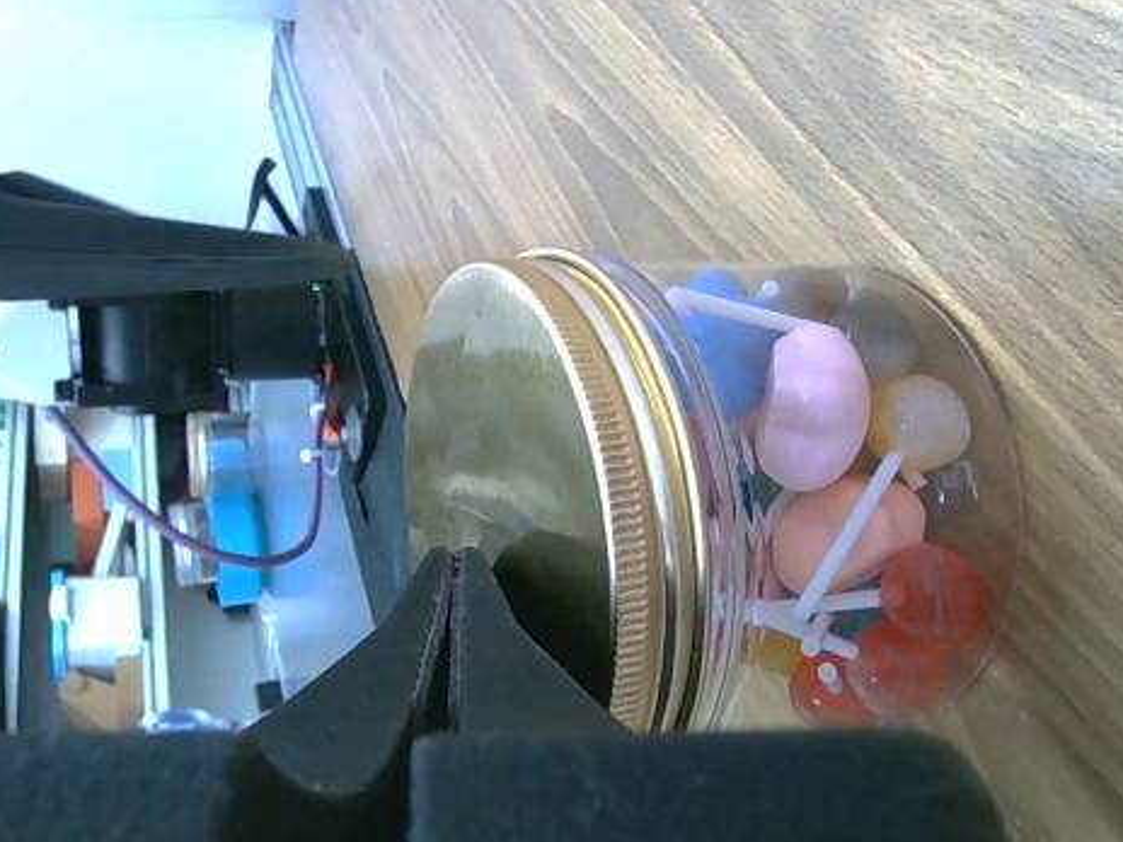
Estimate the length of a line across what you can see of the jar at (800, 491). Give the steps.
True span ≈ 9.7 cm
Opposite edges: (410, 491), (1017, 491)
Apparent span = 1017 − 410 = 607 px
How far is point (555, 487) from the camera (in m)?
0.121
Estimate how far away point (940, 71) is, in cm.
14.3
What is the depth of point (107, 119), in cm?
72.2
